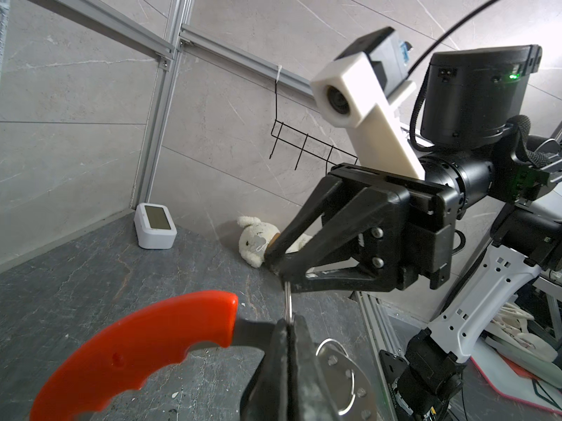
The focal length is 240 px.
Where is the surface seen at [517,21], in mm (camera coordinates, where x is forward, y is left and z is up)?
(519, -566, 422)

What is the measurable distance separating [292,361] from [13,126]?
540mm

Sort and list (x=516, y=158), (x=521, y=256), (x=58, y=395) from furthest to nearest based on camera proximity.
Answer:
(x=521, y=256)
(x=516, y=158)
(x=58, y=395)

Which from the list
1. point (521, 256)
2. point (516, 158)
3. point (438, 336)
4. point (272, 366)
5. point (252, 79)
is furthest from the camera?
point (252, 79)

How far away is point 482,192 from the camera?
0.607 ft

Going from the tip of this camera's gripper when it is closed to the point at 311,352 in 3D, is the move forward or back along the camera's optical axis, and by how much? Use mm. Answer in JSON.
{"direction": "back", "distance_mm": 20}

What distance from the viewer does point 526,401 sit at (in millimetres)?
590

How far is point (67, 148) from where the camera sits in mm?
474

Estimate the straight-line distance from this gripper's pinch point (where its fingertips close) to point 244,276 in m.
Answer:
0.556

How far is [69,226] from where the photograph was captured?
1.798 feet

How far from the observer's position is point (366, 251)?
14.6 cm

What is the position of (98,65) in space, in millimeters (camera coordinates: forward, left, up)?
(462, 352, 263)

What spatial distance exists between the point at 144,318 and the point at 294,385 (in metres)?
0.061

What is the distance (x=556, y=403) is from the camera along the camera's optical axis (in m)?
0.622

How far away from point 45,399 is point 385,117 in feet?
0.630

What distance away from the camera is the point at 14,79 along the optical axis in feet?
1.164

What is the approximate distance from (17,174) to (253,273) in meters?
0.488

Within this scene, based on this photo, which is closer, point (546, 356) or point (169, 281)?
point (169, 281)

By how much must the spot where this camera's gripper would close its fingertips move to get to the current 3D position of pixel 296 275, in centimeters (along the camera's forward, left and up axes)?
(4.0, -0.5, 1.2)

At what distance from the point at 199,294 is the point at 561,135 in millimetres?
907

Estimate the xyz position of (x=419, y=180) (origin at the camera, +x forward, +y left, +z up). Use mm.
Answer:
(137, -83, 17)

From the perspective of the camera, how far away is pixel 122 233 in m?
0.603

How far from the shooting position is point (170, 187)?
0.749 m

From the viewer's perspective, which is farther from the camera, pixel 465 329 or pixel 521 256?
pixel 465 329

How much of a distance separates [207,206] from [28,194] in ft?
1.261

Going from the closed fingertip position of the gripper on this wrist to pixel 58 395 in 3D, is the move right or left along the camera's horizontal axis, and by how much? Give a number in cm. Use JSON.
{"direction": "left", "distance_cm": 9.2}

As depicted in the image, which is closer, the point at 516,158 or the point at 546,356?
the point at 516,158
